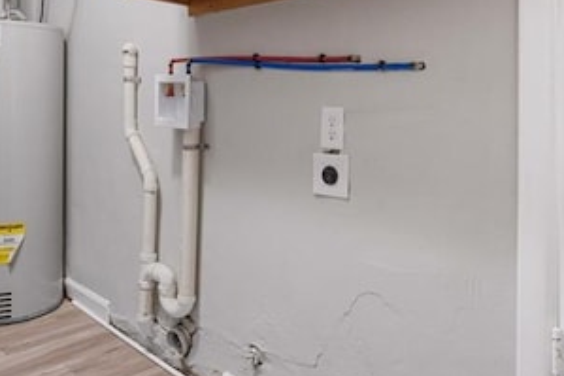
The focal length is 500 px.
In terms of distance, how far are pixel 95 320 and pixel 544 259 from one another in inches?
83.3

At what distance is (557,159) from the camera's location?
45.4 inches

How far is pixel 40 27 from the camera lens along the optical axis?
8.07 ft

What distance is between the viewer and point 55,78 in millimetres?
2584

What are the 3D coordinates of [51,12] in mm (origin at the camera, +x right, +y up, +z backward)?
(-1335, 1019, -2754)

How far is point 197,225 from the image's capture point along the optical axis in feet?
6.63

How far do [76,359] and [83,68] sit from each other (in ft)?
4.56

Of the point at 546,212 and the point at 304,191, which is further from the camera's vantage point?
the point at 304,191

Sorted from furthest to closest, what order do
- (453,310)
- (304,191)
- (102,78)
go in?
1. (102,78)
2. (304,191)
3. (453,310)

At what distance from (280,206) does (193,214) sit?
17.3 inches

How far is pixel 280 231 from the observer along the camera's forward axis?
1.73 m

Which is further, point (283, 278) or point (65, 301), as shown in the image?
point (65, 301)

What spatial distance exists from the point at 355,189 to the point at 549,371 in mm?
614

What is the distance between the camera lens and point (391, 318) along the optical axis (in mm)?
1473

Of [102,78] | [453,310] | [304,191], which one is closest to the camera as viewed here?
[453,310]

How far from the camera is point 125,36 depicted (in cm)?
226

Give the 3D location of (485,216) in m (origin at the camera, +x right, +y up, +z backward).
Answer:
(0.49, -0.06, -1.26)

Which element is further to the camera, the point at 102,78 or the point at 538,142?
the point at 102,78

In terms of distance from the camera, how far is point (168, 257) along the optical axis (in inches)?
85.3

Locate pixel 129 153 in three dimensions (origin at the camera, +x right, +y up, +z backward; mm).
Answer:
(-713, 170, -2325)

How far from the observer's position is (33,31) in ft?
7.95

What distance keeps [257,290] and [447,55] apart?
102cm

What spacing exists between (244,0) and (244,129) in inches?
17.7
